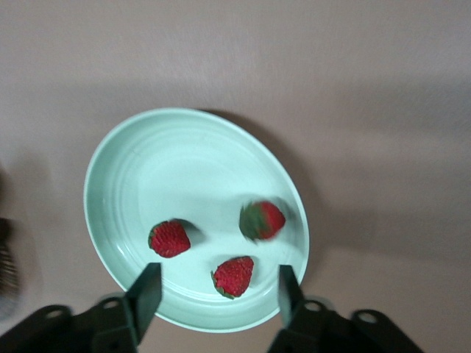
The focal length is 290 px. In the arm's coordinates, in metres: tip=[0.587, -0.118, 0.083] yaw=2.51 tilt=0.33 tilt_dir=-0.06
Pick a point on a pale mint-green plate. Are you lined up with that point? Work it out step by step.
Pale mint-green plate: pixel (184, 165)
Where the gripper would land: (245, 240)
Gap right in the picture ≈ -0.058 m
Gap up in the picture ≈ 0.053 m
Picture right, in the arm's axes = (cos(yaw), sin(yaw)) = (cos(2.51), sin(2.51)) = (-0.807, 0.590)
Picture up, in the arm's axes = (-sin(yaw), cos(yaw)) = (-0.590, -0.807)
Move = gap right × picture right + gap up × picture up = -0.058 × (-0.807, 0.590) + 0.053 × (-0.590, -0.807) = (0.016, -0.077) m
Goal = tip + move = (0.587, -0.118) + (0.016, -0.077) = (0.603, -0.195) m
Distance to move = √(0.016² + (-0.077)²) = 0.079 m
Lined up (within 0.02 m)? 0.079 ≥ 0.02, so no
